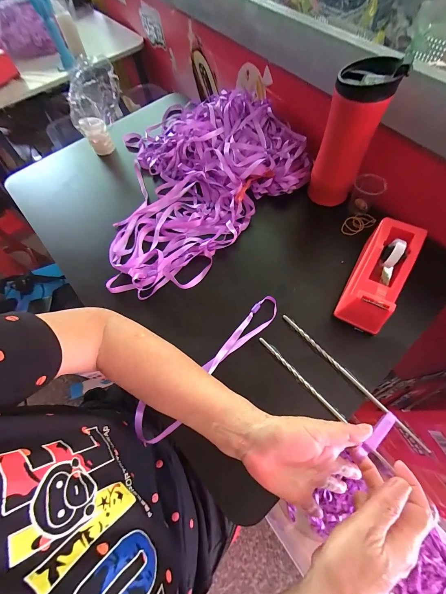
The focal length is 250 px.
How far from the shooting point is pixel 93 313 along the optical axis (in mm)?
315

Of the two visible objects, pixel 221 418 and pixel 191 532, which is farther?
pixel 191 532

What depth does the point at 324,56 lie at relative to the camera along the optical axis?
73.8cm

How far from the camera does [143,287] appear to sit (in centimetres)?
40.7

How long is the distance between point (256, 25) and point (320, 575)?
98.0 cm

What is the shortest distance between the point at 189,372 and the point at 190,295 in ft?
0.525

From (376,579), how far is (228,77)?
1148 millimetres

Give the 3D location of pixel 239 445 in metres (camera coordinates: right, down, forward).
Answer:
(0.016, 0.151, 0.255)

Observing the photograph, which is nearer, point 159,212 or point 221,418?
point 221,418

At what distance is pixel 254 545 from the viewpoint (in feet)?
2.765

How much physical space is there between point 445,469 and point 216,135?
29.45 inches

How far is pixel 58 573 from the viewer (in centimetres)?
16.9

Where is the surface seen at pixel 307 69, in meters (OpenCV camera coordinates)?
(0.266, -0.716, 0.789)

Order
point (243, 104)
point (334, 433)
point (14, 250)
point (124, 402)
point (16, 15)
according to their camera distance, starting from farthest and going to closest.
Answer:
point (14, 250)
point (16, 15)
point (243, 104)
point (124, 402)
point (334, 433)

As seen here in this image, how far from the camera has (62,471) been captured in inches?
8.13

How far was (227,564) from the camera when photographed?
82.2cm

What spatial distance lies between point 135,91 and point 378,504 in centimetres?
157.8

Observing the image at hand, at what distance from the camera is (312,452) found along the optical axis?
0.789 feet

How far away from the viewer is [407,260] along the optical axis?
0.328 metres

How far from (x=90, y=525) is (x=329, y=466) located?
0.745 ft

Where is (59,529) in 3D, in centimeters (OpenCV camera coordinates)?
(-12.3, 17.4, 18.8)

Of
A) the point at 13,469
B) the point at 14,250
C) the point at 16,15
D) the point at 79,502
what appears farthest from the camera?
the point at 14,250

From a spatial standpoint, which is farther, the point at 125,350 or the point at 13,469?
the point at 125,350
